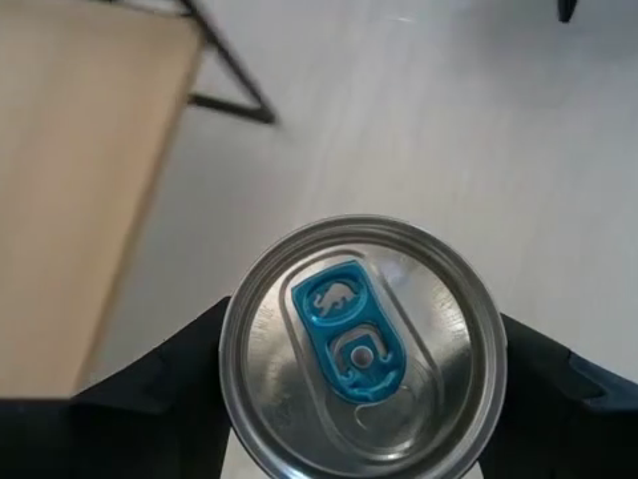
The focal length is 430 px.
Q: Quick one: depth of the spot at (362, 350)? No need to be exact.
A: 3 in
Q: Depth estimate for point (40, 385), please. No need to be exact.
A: 9 in
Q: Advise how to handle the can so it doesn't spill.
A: Keep it upright, don't squeeze hard
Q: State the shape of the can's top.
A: Round
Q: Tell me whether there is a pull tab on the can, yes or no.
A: Yes
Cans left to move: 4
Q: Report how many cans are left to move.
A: 4 cans
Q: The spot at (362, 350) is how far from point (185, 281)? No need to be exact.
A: 13 in
